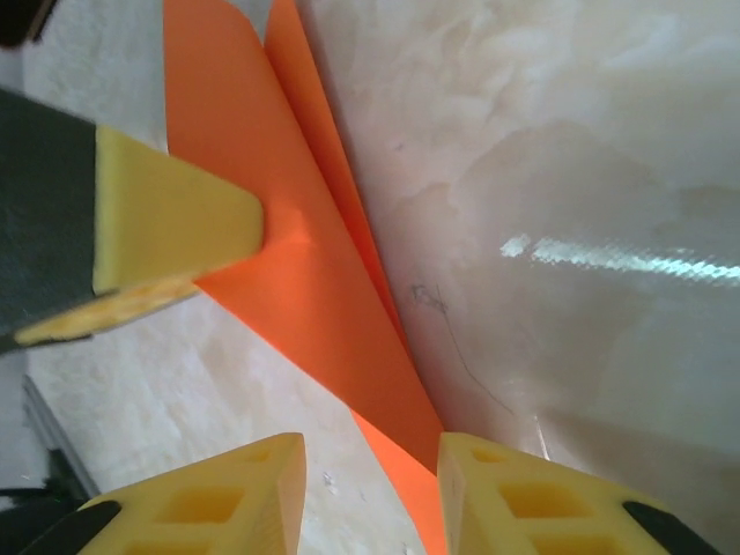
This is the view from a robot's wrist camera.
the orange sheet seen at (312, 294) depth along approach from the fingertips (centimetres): 3.5
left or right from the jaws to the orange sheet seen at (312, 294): left
